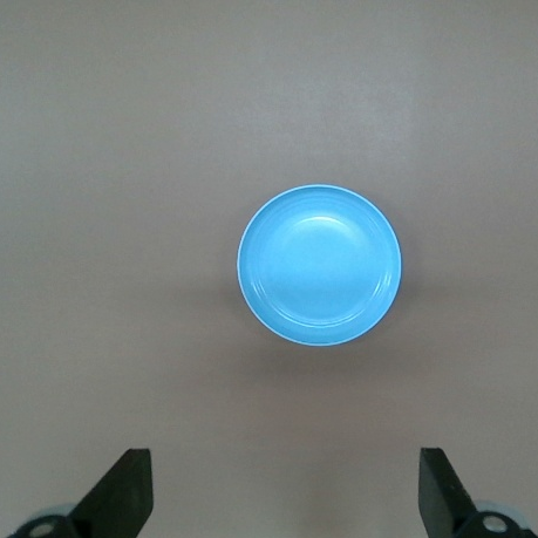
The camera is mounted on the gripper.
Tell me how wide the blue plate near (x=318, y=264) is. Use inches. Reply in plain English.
I'd say 7.8 inches.

